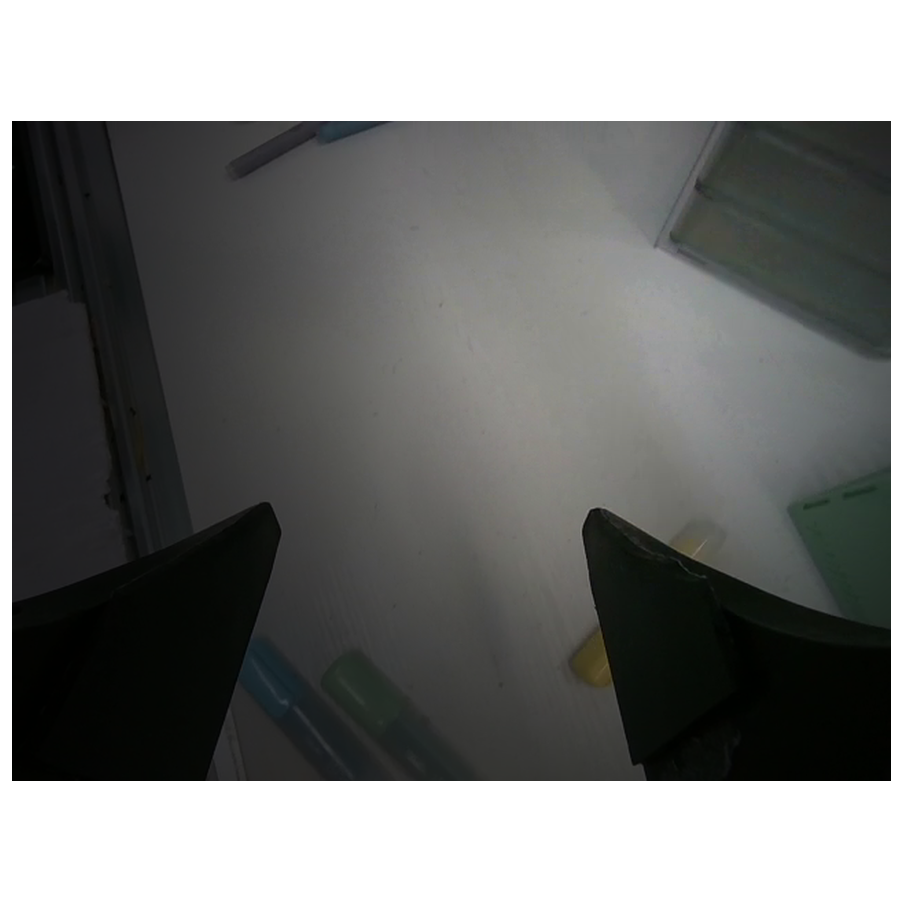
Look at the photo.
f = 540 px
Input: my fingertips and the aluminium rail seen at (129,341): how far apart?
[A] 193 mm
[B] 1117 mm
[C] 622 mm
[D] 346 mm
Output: [D] 346 mm
